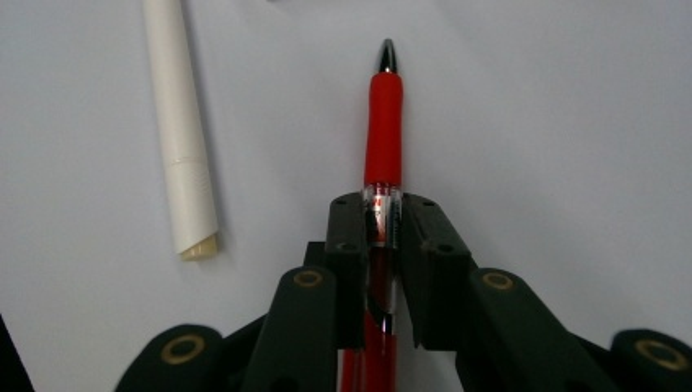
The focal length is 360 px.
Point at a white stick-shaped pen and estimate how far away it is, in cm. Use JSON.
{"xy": [188, 182], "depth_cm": 10.7}
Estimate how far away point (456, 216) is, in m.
0.115
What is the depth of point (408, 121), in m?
0.124
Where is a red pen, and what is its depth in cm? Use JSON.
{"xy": [368, 374], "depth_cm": 8.2}
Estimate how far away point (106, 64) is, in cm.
12.6
